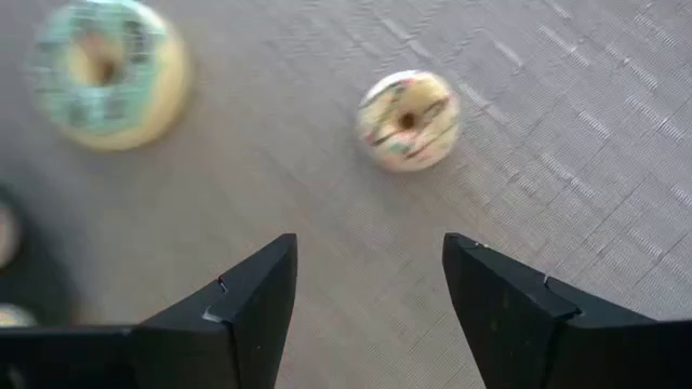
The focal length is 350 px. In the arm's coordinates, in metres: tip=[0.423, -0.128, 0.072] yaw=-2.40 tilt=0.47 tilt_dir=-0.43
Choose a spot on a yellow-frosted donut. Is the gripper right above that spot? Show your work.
Yellow-frosted donut: at (409, 106)
Going straight down, the gripper lands at: (392, 238)
Gap right in the image ≈ 0.010 m
Gap up in the image ≈ 0.066 m
Image right, in the arm's axes = (cos(yaw), sin(yaw)) = (cos(-2.40), sin(-2.40)) = (-0.737, -0.675)
Image up, in the arm's axes = (-sin(yaw), cos(yaw)) = (0.675, -0.737)
Move = gap right × image right + gap up × image up = 0.010 × (-0.737, -0.675) + 0.066 × (0.675, -0.737) = (0.037, -0.055) m
New position = tip + move = (0.423, -0.128) + (0.037, -0.055) = (0.460, -0.183) m
Length of the move = √(0.037² + (-0.055)²) = 0.066 m
Lined up (within 0.02 m)? 0.066 ≥ 0.02, so no
